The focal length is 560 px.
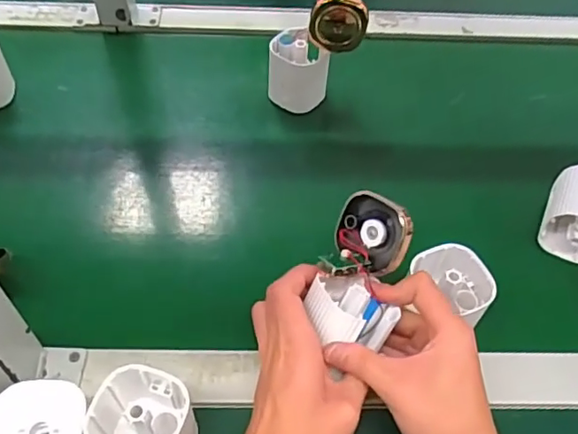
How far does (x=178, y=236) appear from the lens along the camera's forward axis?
50.8 cm

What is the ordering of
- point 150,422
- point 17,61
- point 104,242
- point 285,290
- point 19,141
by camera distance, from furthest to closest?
1. point 17,61
2. point 19,141
3. point 104,242
4. point 285,290
5. point 150,422

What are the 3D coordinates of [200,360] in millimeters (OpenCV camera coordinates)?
(-65, 106, 413)

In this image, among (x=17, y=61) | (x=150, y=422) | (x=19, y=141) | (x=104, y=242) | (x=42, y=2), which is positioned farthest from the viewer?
(x=42, y=2)

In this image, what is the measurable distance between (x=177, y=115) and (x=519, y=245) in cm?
36.2

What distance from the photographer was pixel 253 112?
583 mm

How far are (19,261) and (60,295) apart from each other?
0.041 metres

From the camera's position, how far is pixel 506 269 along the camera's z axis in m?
0.534

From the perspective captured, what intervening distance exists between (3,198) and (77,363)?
0.161m

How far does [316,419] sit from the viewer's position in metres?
0.327

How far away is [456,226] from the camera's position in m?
0.545

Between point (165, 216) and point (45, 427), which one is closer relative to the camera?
point (45, 427)

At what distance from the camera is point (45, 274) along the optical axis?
0.448m

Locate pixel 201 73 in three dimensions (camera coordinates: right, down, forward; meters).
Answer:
(-0.097, -0.158, 0.619)

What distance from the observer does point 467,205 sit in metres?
0.544

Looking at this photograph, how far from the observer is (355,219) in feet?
1.317

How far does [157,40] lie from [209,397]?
1.425 feet

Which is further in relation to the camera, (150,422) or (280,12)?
(280,12)

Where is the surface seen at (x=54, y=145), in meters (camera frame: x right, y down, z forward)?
(-0.225, -0.068, 0.537)

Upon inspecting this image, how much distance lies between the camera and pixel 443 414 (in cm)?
33.4

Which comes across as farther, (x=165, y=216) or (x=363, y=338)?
(x=165, y=216)

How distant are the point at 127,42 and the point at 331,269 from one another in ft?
1.414

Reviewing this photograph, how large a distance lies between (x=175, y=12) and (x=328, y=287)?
437 millimetres
